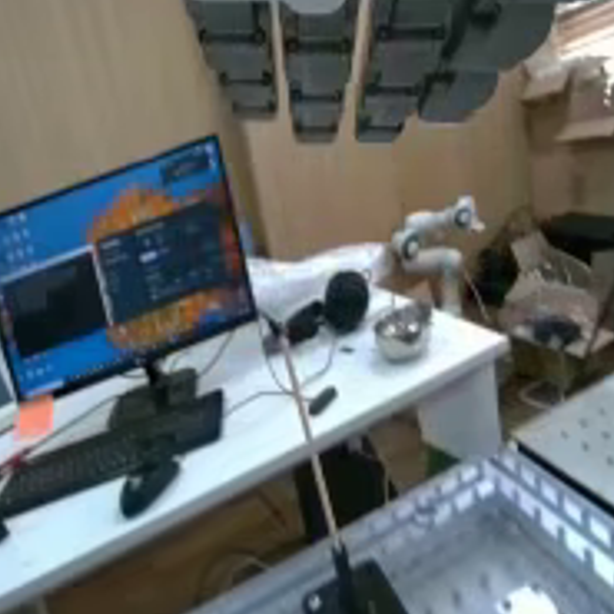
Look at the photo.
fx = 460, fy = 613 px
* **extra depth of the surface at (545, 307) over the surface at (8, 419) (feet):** 3.1
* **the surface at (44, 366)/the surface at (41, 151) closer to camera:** surface at (44, 366)
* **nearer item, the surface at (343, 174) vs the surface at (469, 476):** surface at (469, 476)
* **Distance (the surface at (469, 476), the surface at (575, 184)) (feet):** 9.6
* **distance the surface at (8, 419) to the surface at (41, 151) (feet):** 5.4
